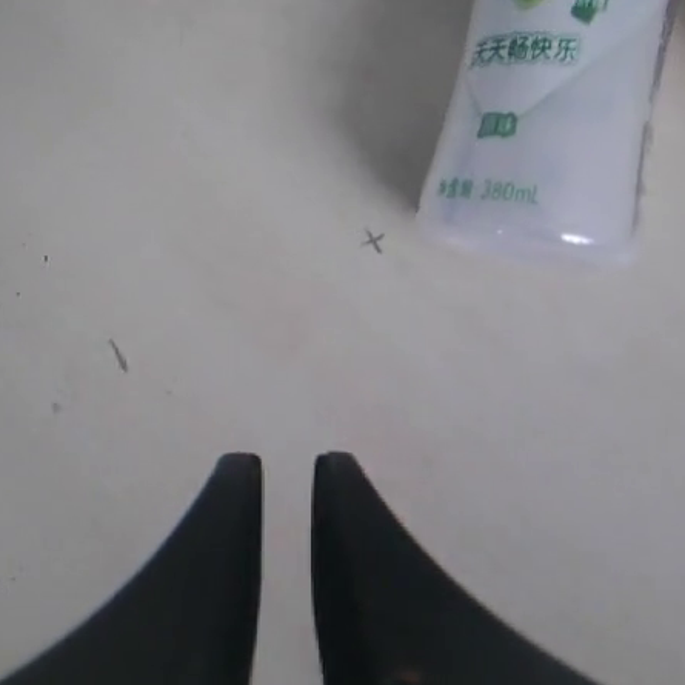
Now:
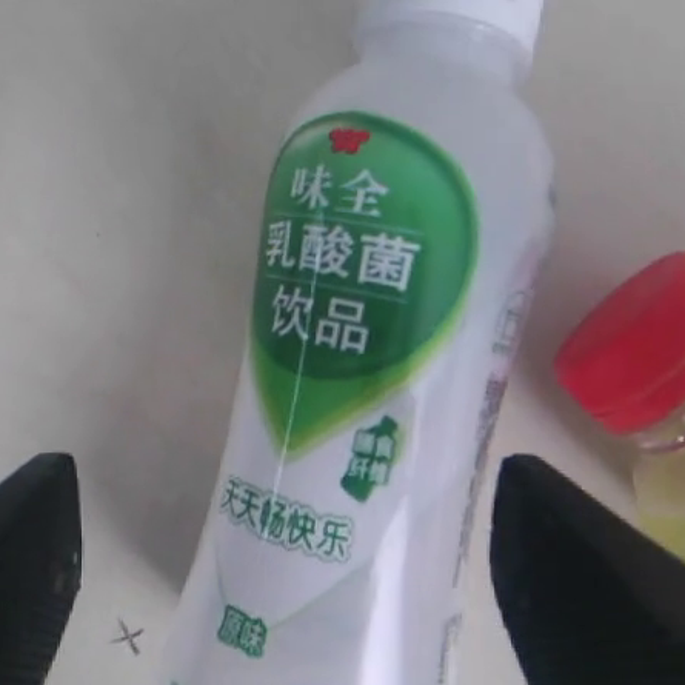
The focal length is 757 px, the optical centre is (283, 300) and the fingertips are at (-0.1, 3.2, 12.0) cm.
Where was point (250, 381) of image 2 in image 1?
out of view
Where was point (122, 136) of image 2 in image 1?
out of view
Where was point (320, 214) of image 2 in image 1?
out of view
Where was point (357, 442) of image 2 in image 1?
out of view
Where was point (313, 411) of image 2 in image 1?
out of view
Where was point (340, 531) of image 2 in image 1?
[571, 44]
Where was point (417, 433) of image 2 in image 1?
out of view
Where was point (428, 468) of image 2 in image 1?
[635, 1]
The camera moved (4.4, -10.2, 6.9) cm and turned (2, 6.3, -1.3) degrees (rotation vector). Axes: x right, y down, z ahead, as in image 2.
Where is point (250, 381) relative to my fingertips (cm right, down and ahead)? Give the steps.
In image 1: out of view, so can't triangulate
Depth by eye ≈ 15.7 cm
Right of the camera = (x − centre x) × depth / focal length = (250 − 283) × 15.7 / 757 = -0.7 cm
Down from the camera = (y − centre y) × depth / focal length = (381 − 300) × 15.7 / 757 = 1.7 cm
Offset = (right, down, depth) − fingertips = (-0.7, 1.7, 15.7) − (-0.1, 3.2, 12.0) = (-0.6, -1.5, 3.7) cm
Between the fingers? no
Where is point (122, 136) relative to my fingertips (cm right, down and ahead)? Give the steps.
In image 1: out of view, so can't triangulate
Depth by eye ≈ 21.1 cm
Right of the camera = (x − centre x) × depth / focal length = (122 − 283) × 21.1 / 757 = -4.5 cm
Down from the camera = (y − centre y) × depth / focal length = (136 − 300) × 21.1 / 757 = -4.6 cm
Offset = (right, down, depth) − fingertips = (-4.5, -4.6, 21.1) − (-0.1, 3.2, 12.0) = (-4.4, -7.8, 9.1) cm
Between the fingers? no
